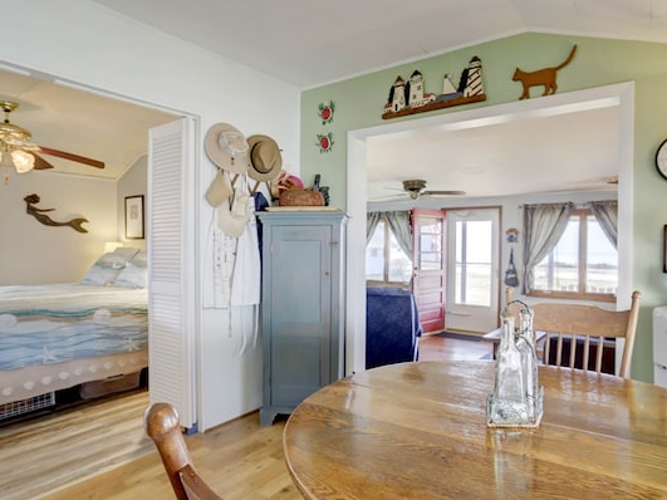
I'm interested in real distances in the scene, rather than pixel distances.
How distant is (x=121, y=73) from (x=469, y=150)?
3.01m

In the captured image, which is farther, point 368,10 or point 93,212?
point 93,212

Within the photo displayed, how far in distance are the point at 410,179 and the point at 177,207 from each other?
139 inches

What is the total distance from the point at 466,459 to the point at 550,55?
7.37 feet

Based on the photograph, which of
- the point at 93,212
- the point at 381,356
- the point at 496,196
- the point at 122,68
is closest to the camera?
the point at 122,68

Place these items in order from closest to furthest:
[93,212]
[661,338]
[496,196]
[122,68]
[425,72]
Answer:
[661,338] < [122,68] < [425,72] < [93,212] < [496,196]

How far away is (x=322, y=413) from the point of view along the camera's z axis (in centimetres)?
108

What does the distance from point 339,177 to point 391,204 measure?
490 cm

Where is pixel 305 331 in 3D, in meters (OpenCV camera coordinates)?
(-0.18, 0.54, 2.83)

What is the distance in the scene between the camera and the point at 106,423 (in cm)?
289

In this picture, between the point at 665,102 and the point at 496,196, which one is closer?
the point at 665,102

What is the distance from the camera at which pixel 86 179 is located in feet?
17.3

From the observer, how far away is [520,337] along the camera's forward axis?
3.31 ft

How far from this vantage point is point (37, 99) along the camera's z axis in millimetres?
3422

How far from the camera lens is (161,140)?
2.84m

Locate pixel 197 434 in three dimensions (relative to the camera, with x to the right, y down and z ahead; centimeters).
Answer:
(-87, 118, 270)

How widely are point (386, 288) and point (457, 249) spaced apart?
3580 mm

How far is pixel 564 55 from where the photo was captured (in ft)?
7.35

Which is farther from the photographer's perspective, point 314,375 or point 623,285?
point 314,375

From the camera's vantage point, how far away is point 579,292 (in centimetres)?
640

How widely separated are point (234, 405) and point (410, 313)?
6.13 ft

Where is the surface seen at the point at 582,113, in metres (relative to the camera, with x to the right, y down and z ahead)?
(1.74, -0.95, 2.94)

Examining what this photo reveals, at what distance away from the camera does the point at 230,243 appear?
283cm
